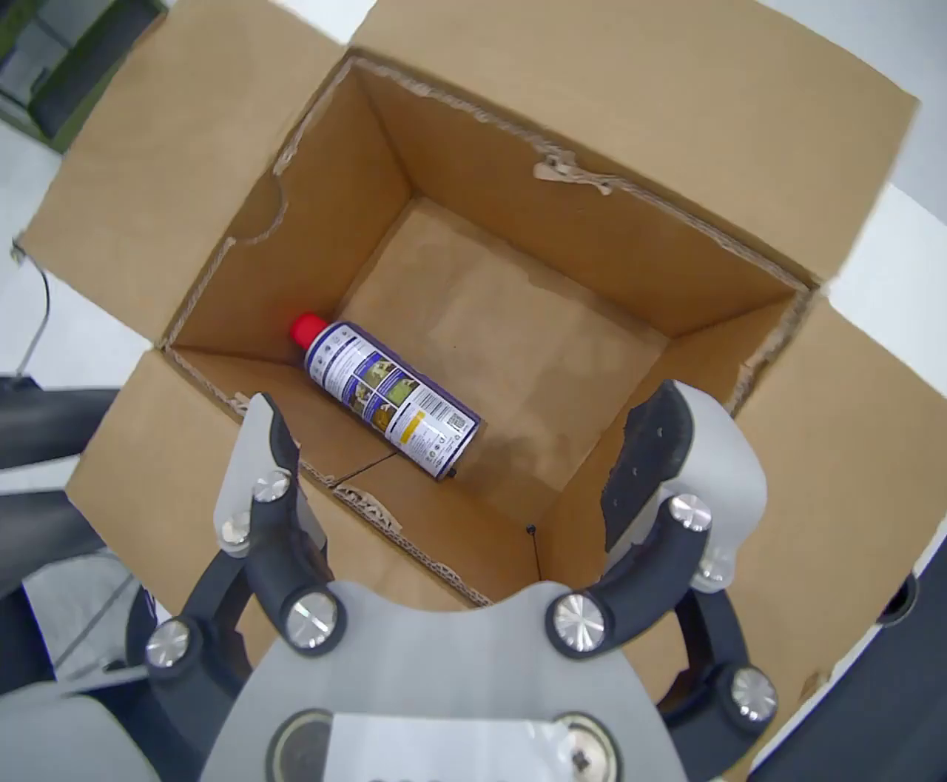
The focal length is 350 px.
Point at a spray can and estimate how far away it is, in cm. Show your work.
Pixel: (389, 395)
Endpoints: (360, 418), (404, 362)
Size in the image = √((404 − 360)² + (418 − 362)²) = 71 px
Actual size ≈ 6.0 cm
Distance = focal length × actual size ÷ size in the image = 350 × 6.0 ÷ 71 = 29.6 cm
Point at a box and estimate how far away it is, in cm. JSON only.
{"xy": [591, 244], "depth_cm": 25.3}
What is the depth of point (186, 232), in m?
0.215
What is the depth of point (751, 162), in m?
0.162
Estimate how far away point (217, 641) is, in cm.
6.6
